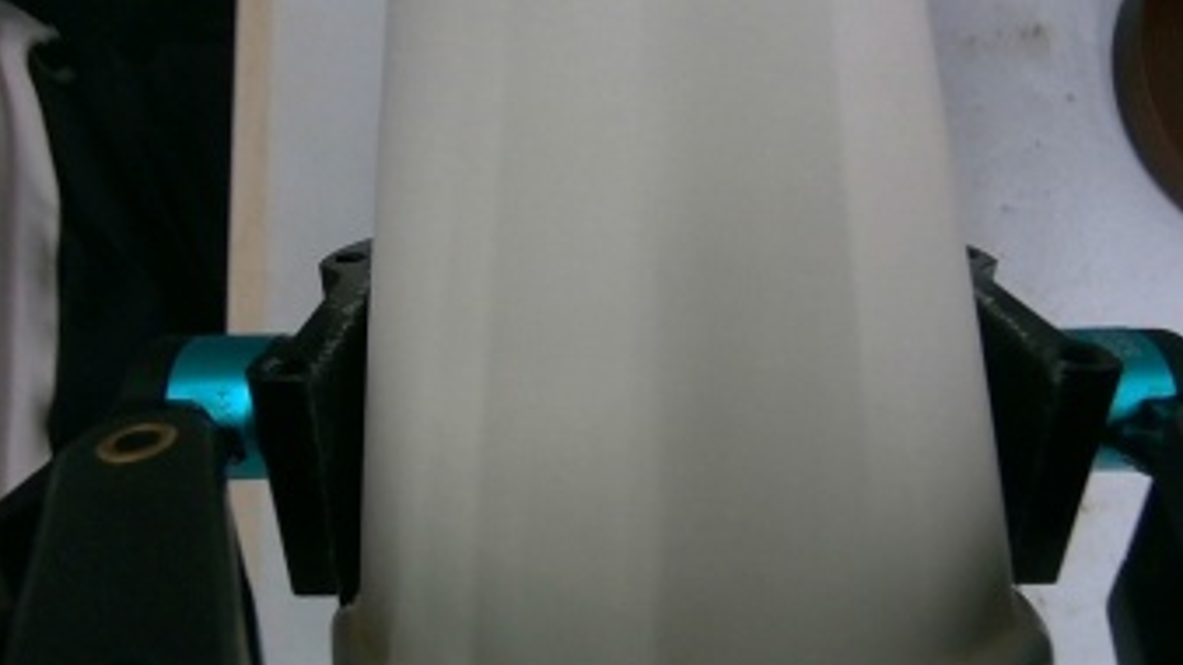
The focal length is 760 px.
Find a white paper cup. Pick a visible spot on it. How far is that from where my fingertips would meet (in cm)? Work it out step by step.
Where the fingertips would meet: pixel (647, 369), depth ≈ 11.2 cm
White paper cup: pixel (670, 257), depth ≈ 6.7 cm
Ahead = object depth − fingertip depth = 6.7 − 11.2 = -4.5 cm
Right of the fingertips ≈ -0.2 cm
Down from the fingertips ≈ -1.2 cm
Distance = √(ahead² + right² + down²) = √((-4.5)² + (-0.2)² + (-1.2)²) = 4.7 cm
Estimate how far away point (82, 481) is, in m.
0.063
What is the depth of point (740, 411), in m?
0.065
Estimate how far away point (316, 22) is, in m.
0.214
